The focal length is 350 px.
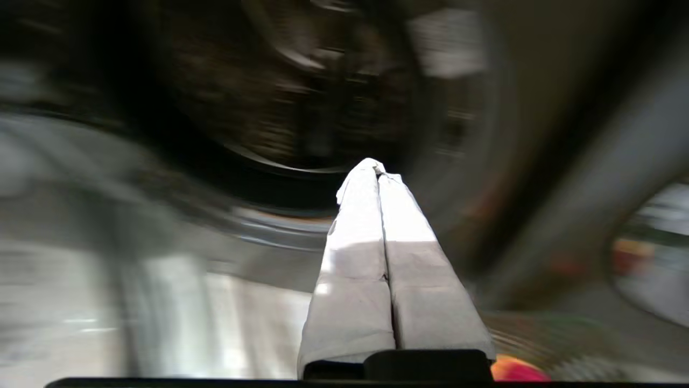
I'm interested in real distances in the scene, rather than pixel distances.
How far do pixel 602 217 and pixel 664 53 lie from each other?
0.648ft

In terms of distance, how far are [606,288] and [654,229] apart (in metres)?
0.160

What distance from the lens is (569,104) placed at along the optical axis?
302 mm

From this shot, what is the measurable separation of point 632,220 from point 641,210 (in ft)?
0.059

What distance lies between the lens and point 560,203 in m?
0.404

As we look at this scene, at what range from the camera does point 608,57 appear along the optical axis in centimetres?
26.5

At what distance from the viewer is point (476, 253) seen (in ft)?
1.783

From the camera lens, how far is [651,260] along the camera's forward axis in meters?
0.396

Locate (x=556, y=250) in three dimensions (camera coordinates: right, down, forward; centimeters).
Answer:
(28.9, 7.4, 46.9)

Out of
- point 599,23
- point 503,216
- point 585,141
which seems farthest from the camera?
point 503,216

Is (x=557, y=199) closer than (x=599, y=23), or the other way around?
(x=599, y=23)

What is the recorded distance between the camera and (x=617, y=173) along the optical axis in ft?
1.078

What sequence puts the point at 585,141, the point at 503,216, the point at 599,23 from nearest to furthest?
the point at 599,23 → the point at 585,141 → the point at 503,216

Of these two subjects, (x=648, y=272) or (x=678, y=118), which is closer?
(x=678, y=118)

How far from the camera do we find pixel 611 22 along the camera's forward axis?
0.240m

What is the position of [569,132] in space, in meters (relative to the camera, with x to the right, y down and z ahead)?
(0.217, -0.061, 0.332)

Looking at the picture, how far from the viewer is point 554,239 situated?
455 mm

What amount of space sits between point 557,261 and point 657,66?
1.014ft

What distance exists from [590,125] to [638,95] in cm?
4.7

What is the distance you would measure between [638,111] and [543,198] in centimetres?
15.2

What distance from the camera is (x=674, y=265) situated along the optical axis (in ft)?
1.272

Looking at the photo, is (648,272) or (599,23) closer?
(599,23)

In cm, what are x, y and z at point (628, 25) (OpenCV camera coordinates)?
(20.2, -12.1, 24.5)
